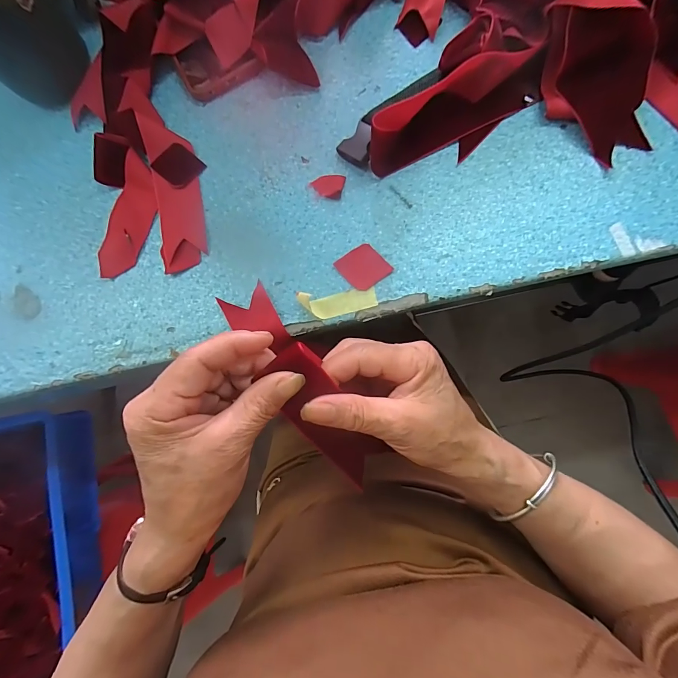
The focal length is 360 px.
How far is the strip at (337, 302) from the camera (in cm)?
28.6
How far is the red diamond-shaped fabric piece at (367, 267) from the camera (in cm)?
29.4
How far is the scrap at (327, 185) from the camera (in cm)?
30.7
